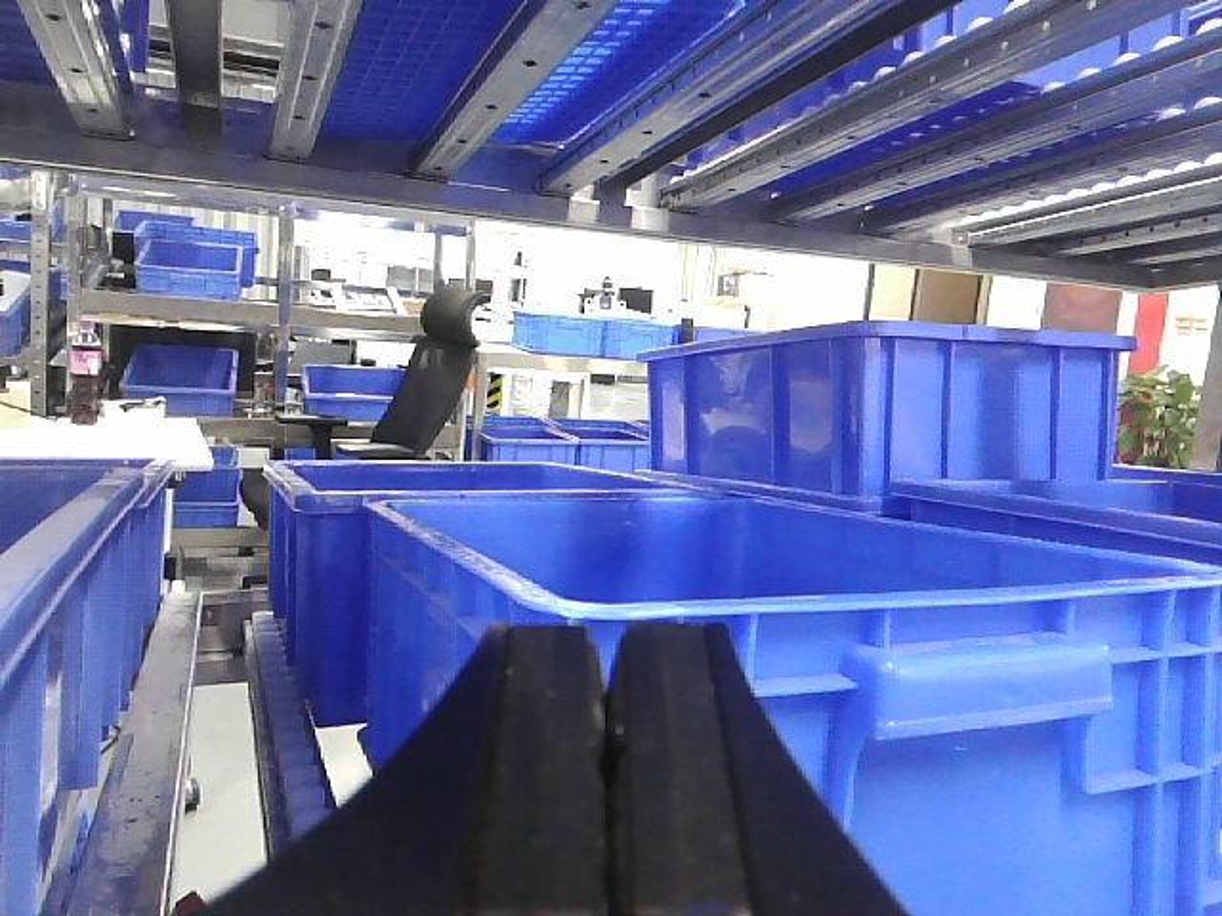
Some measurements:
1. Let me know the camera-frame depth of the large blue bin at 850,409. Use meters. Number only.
0.846
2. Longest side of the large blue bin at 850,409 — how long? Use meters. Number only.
0.499
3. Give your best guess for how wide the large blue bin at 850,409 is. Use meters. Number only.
0.149
